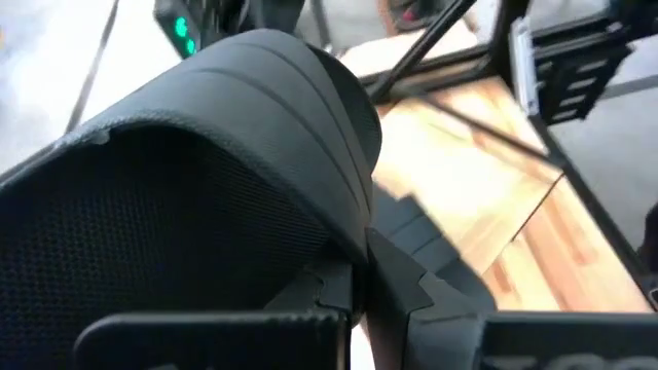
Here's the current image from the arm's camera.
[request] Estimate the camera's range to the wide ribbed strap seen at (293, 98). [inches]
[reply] 3.9in.
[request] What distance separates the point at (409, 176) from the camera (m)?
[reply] 0.372m.
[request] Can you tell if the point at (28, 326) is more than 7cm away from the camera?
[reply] Yes.
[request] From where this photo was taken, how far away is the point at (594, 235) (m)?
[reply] 0.440m.
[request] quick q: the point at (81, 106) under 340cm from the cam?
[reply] Yes.
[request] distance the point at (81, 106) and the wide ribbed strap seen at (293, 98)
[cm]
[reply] 292.8cm.
